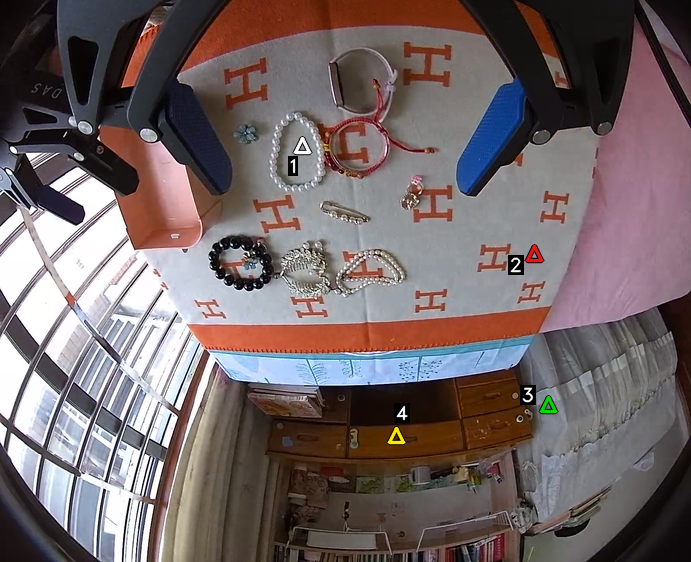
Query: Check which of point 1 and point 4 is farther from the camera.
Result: point 4
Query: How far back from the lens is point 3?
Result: approx. 850 millimeters
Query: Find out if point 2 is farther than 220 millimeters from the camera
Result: yes
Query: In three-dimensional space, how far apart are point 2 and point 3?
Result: approx. 1093 millimeters
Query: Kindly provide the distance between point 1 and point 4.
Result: approx. 1102 millimeters
